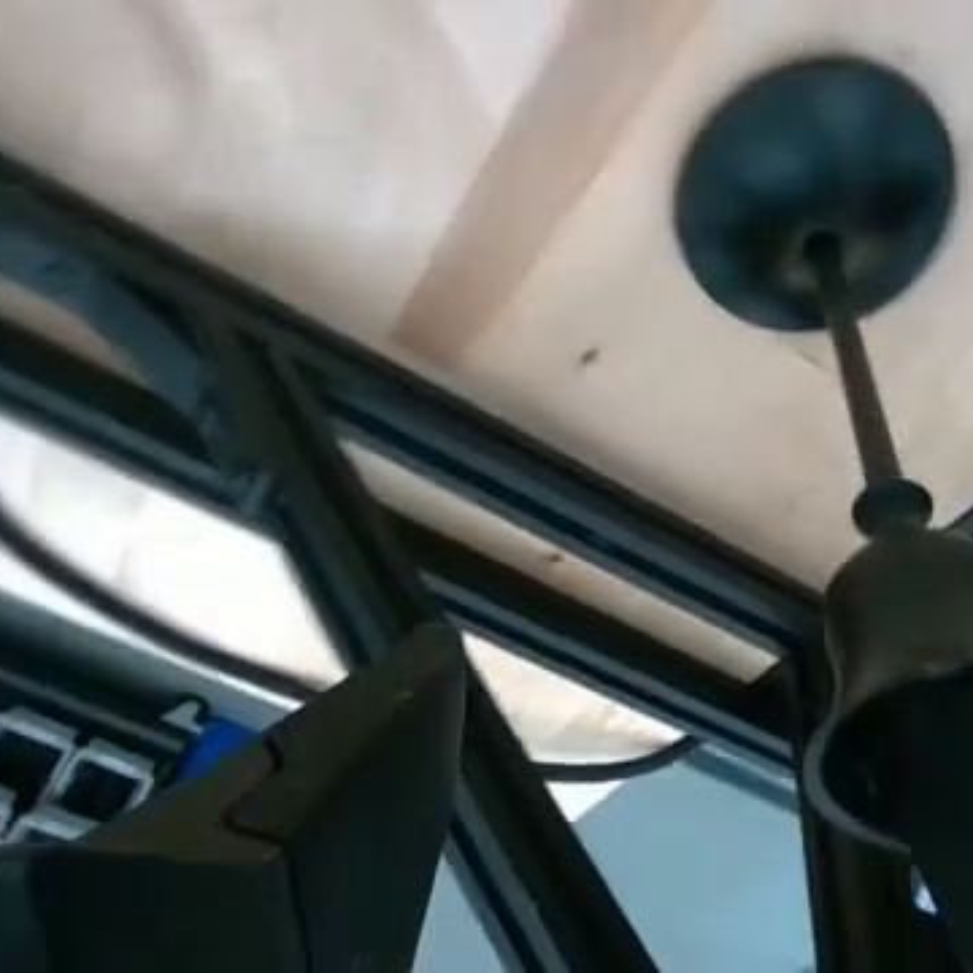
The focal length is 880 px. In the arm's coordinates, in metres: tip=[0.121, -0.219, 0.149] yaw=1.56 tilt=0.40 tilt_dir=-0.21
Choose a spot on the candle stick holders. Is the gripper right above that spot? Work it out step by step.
Candle stick holders: at (814, 158)
Going straight down, the gripper lands at: (664, 151)
Error right in the picture ≈ 0.037 m
Error up in the picture ≈ 0.004 m
Picture right, in the arm's axes = (cos(yaw), sin(yaw)) = (cos(1.56), sin(1.56)) = (0.011, 1.000)
Picture up, in the arm's axes = (-sin(yaw), cos(yaw)) = (-1.000, 0.011)
Move = error right · picture right + error up · picture up = 0.037 · (0.011, 1.000) + 0.004 · (-1.000, 0.011) = (-0.004, 0.037) m
Target = tip + move = (0.121, -0.219) + (-0.004, 0.037) = (0.117, -0.182) m
Distance to move = √((-0.004)² + 0.037²) = 0.037 m
Lined up (within 0.02 m)? 0.037 ≥ 0.02, so no
